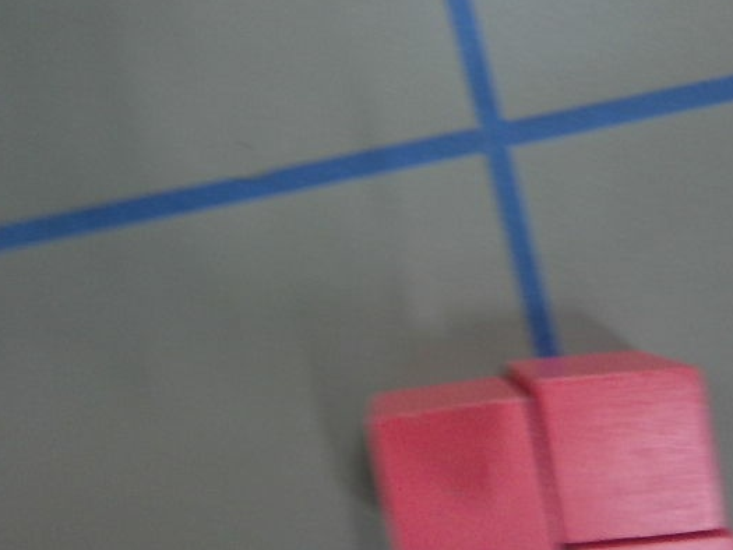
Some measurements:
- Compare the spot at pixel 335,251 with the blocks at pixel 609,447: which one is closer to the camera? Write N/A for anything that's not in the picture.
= blocks at pixel 609,447
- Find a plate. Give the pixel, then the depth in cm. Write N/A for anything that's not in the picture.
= N/A
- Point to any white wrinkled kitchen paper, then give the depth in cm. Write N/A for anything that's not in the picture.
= N/A
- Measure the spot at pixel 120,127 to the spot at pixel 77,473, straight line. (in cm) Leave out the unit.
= 14.6
